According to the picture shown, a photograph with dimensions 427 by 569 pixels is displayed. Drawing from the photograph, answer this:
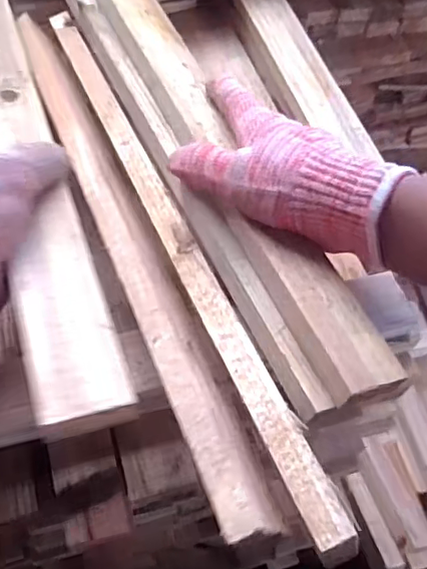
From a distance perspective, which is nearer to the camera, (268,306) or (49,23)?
(268,306)

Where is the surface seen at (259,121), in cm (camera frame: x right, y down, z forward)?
(2.8, -10.1, 36.8)

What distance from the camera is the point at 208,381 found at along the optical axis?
0.975ft

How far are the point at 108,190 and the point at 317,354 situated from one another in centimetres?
17.1

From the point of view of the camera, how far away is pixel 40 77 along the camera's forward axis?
45.5cm

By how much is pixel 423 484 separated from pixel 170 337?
21.73 inches

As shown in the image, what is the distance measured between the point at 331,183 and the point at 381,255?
5.1cm

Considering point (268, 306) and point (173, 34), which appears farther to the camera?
point (173, 34)

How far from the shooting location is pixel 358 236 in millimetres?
326

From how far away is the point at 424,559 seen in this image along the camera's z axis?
26.36 inches

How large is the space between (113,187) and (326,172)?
0.453ft

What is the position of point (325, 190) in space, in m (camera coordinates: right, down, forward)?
(0.062, -0.051, 0.322)

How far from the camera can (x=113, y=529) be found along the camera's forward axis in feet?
1.09

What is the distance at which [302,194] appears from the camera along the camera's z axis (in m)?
0.33

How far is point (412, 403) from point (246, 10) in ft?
1.72

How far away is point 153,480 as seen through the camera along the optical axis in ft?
1.09

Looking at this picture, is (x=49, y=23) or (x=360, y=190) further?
(x=49, y=23)

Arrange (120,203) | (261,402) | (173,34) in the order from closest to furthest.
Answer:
(261,402) → (120,203) → (173,34)

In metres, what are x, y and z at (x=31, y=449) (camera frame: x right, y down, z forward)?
(-0.109, 0.099, 0.333)

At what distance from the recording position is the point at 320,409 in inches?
11.91

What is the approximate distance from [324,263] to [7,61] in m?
0.28

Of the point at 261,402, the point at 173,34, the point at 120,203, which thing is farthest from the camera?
the point at 173,34

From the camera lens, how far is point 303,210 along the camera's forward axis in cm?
33.2
